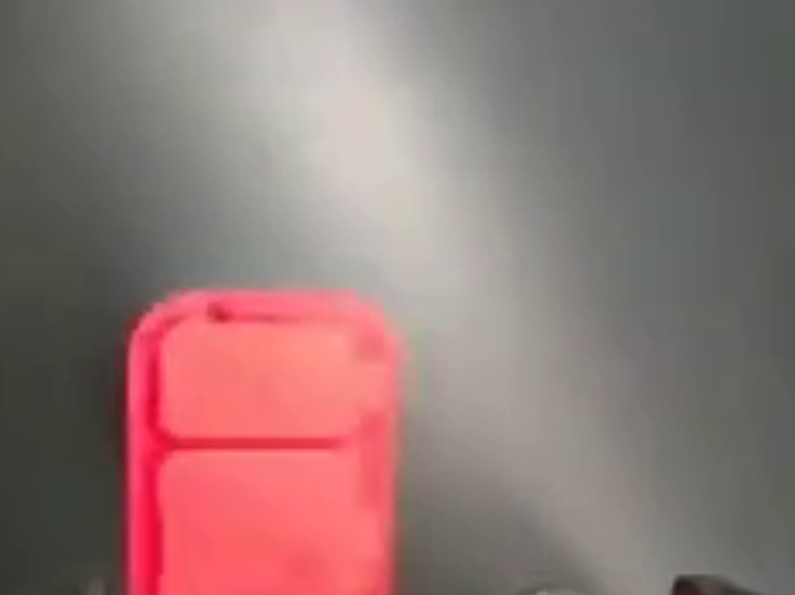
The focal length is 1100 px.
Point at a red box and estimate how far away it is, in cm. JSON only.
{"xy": [263, 368], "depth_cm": 19.0}
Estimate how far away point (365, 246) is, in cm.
27.2
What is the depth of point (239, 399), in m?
0.19
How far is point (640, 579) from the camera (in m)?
0.29
